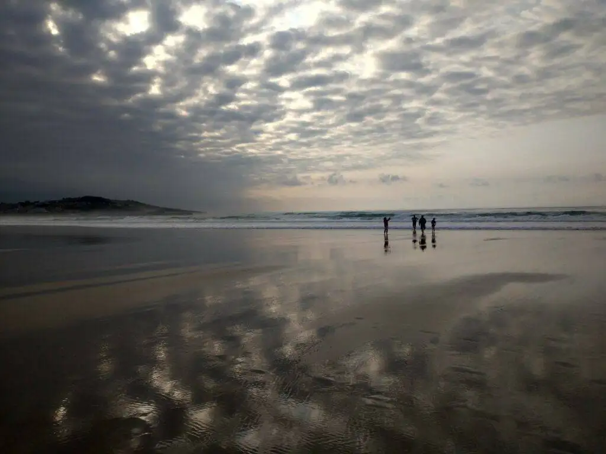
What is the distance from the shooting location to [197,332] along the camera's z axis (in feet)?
20.6

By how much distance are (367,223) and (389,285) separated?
3493 centimetres

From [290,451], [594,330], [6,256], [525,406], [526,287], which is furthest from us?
[6,256]

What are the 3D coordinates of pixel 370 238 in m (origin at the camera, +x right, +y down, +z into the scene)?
(4.50, 0.77, 25.30)

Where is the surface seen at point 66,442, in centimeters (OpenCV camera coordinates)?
(-204, 187, 329)

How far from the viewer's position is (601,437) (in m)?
3.26

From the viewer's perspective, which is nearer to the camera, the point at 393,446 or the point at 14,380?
the point at 393,446

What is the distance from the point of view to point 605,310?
284 inches

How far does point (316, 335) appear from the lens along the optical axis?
6.07 m

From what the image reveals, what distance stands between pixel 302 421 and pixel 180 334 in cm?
327

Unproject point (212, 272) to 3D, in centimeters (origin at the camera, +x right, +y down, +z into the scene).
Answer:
(-294, 150, 1243)

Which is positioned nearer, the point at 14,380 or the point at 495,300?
the point at 14,380

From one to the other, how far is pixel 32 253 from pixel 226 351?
18002 mm

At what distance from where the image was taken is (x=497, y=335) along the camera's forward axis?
594 centimetres

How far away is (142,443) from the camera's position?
3.26 meters

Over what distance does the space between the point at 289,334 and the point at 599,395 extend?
3.94 m

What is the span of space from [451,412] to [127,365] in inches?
154

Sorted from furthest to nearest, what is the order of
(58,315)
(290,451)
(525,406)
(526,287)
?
(526,287) → (58,315) → (525,406) → (290,451)

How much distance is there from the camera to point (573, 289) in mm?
9094

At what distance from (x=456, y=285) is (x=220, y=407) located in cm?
772

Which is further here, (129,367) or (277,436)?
(129,367)

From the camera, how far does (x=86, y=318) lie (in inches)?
285

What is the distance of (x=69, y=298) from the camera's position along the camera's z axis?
898 centimetres
